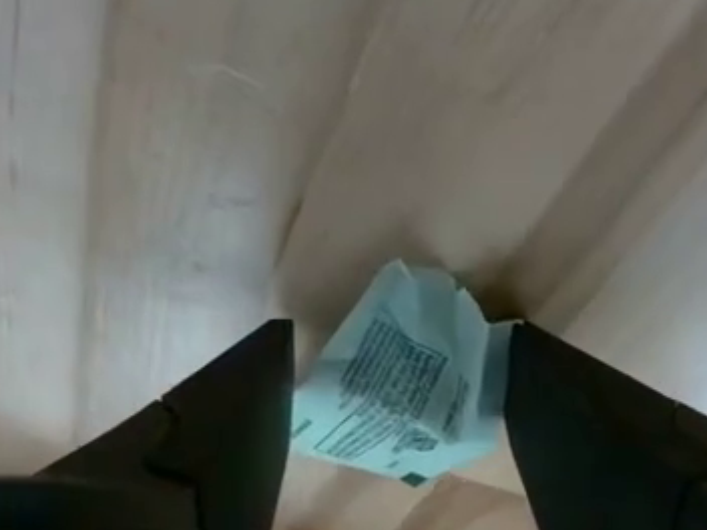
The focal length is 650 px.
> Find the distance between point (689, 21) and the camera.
Estimated at 67 mm.
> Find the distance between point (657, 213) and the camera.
Estimated at 83 mm.
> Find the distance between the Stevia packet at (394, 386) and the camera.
Estimated at 90 mm.
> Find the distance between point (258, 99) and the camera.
Estimated at 78 mm.
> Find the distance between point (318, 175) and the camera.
Estimated at 85 mm.
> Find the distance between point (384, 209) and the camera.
Estimated at 87 mm.
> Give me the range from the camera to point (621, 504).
Its depth is about 68 mm.
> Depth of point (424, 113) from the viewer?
That's 77 mm.
